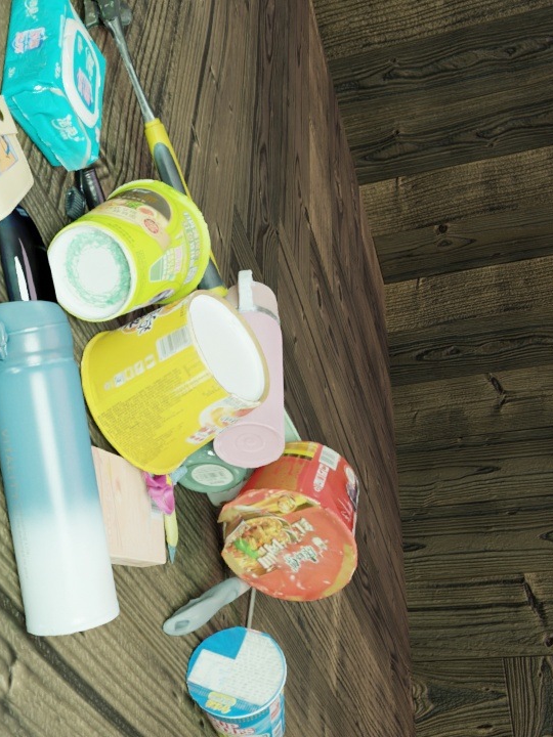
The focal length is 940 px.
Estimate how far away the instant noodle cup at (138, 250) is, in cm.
77.9
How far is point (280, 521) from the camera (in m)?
0.885
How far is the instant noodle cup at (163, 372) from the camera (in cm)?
79.5
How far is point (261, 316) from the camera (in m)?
0.873
